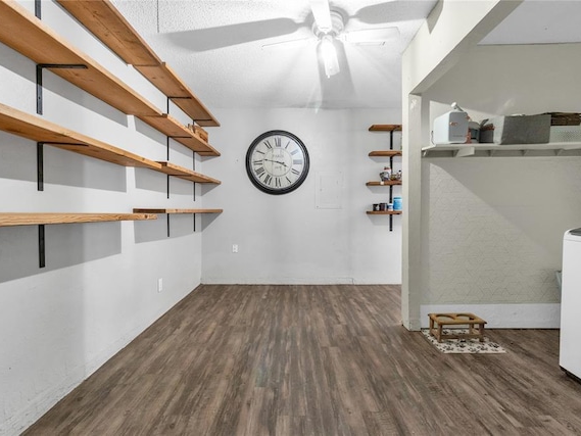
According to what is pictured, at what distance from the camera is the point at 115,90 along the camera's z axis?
1911mm

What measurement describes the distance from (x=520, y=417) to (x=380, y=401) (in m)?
0.69

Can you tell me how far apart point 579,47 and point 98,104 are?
390 cm

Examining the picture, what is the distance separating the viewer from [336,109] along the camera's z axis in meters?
4.44

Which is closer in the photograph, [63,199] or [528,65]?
[63,199]

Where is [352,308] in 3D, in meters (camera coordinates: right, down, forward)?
(0.66, 0.97, 3.44)

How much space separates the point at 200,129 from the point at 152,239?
1444 millimetres

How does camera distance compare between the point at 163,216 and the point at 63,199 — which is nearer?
the point at 63,199

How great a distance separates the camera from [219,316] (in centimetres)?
319

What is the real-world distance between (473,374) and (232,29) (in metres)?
2.99

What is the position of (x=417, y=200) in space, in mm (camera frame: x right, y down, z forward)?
(1116, -153, 2842)

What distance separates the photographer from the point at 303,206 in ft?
14.6

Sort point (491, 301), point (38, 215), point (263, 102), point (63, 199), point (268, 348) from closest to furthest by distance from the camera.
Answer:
point (38, 215) → point (63, 199) → point (268, 348) → point (491, 301) → point (263, 102)

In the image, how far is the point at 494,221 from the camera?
2917mm

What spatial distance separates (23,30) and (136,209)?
1.45m

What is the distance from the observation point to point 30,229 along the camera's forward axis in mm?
1557

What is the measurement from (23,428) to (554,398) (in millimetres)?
2774

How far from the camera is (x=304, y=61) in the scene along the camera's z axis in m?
3.01

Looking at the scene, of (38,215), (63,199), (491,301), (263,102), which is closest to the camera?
(38,215)

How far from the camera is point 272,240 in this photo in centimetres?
448

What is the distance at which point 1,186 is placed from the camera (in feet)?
4.60

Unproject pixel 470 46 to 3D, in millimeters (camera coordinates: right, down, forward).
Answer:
(1116, -1066, 2005)

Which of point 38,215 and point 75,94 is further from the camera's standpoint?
point 75,94
